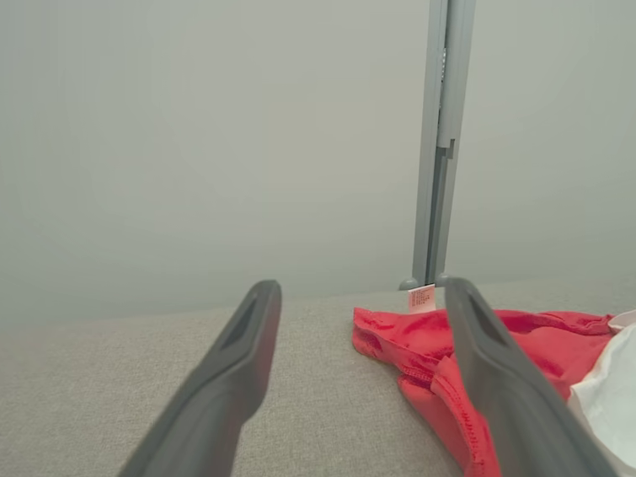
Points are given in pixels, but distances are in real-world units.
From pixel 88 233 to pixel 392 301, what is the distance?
473 mm

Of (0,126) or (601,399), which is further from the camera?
(0,126)

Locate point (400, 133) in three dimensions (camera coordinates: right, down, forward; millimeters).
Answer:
(136, -171, 677)

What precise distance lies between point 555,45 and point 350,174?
0.409 metres

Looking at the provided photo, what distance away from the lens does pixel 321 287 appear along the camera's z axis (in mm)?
740

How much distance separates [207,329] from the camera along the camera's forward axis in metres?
0.407

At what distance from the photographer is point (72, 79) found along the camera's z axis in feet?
1.934

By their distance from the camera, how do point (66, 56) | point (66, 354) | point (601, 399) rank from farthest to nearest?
point (66, 56) → point (66, 354) → point (601, 399)

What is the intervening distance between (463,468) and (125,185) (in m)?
0.589

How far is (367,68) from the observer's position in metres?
0.638

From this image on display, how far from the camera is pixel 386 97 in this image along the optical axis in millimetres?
656

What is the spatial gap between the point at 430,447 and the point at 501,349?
20.3cm

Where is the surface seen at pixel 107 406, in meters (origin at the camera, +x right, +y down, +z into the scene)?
(-0.147, 0.119, 0.301)

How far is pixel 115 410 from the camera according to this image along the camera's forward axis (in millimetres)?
297

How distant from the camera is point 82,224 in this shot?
2.128 ft

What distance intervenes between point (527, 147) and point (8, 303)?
887 millimetres

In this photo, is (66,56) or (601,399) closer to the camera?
(601,399)

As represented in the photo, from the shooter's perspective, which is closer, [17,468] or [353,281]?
[17,468]

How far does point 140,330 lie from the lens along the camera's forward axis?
1.359ft

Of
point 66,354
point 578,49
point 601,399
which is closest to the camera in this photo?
point 601,399

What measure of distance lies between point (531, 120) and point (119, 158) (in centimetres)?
66.5

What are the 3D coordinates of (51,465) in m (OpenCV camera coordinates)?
(-0.159, 0.136, 0.254)

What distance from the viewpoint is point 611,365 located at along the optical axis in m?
0.219
